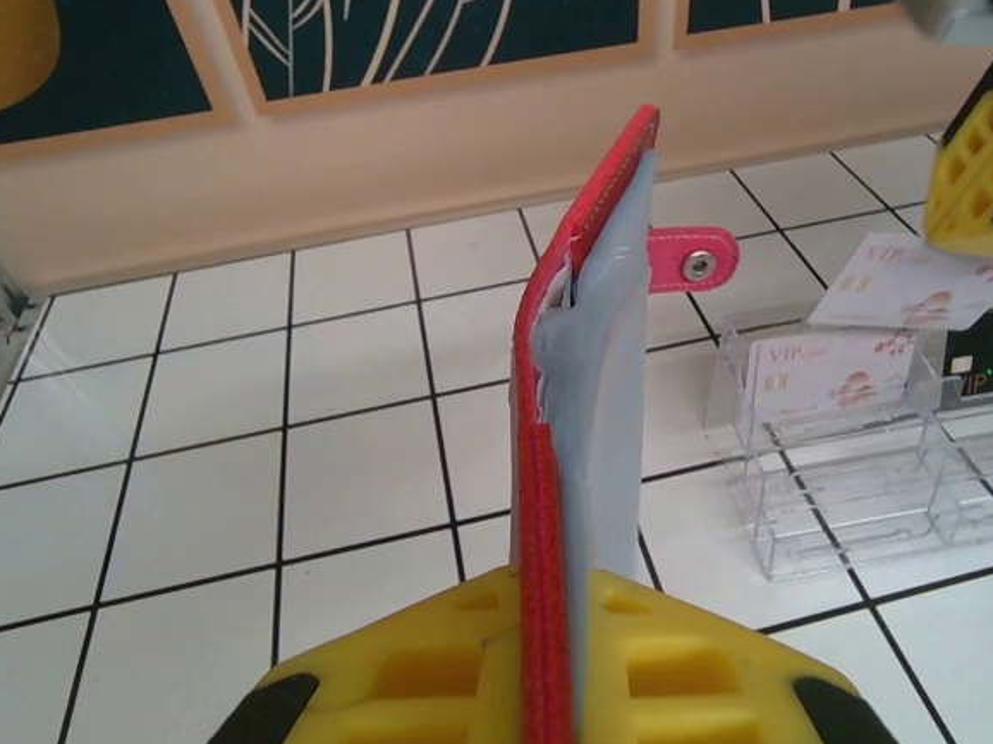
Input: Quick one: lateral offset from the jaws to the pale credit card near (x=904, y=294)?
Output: Should be 15.9cm to the right.
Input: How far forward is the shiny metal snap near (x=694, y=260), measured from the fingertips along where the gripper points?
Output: The shiny metal snap near (x=694, y=260) is 9.5cm ahead.
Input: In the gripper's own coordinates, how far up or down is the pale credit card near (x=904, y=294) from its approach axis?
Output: It's 3.6cm down.
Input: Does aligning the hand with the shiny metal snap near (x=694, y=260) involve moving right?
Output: yes
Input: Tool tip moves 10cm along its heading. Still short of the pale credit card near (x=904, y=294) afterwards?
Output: yes
